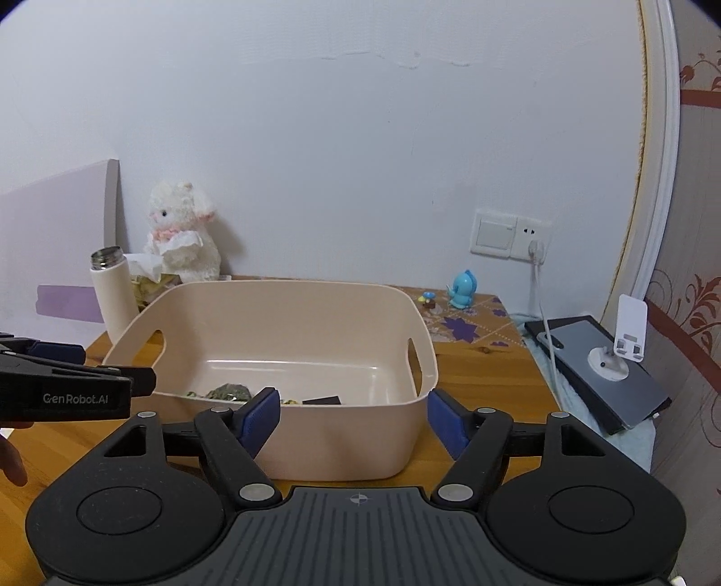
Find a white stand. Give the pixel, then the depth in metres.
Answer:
(609,361), 0.512 metres

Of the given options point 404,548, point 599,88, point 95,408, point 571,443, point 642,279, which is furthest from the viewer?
point 642,279

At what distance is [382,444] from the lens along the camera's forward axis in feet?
0.825

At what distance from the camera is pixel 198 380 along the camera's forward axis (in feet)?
1.312

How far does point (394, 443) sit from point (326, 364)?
0.199 m

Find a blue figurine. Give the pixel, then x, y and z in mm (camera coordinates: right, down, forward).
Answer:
(464,289), at (191, -50, 590)

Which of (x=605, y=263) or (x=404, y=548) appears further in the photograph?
(x=605, y=263)

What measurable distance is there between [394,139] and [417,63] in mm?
157

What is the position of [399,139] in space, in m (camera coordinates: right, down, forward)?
(0.073, -0.317, 0.543)

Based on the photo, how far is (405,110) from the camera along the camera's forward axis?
1.691 ft

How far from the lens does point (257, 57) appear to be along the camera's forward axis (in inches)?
18.39

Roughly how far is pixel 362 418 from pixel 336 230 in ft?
1.557

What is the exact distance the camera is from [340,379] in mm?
419

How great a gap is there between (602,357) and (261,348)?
0.605 meters

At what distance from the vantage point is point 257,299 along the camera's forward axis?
15.66 inches

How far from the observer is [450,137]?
0.533m

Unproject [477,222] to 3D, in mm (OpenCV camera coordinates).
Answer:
(229, -181, 607)

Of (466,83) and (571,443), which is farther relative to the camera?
(466,83)

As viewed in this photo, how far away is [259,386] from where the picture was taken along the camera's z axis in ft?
1.305
